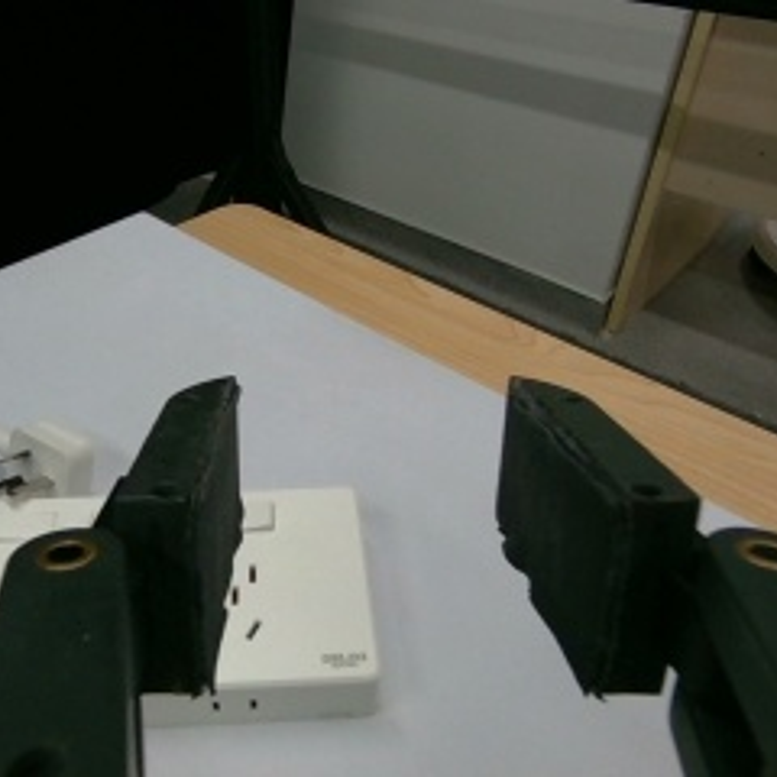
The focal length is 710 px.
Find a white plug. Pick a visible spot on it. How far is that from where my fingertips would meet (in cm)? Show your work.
Where the fingertips would meet: pixel (365, 429), depth ~ 11.2 cm
White plug: pixel (50, 461), depth ~ 29.9 cm
Forward = object depth - fingertip depth = 29.9 - 11.2 = 18.7 cm
Right of the fingertips ~ -11.9 cm
Down from the fingertips ~ 2.5 cm
Straight-line distance = sqrt(forward**2 + right**2 + down**2) = sqrt(18.7**2 + (-11.9)**2 + 2.5**2) = 22.3 cm
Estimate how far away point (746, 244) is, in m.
1.743
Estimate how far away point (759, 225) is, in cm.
161.4
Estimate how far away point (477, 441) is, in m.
0.350
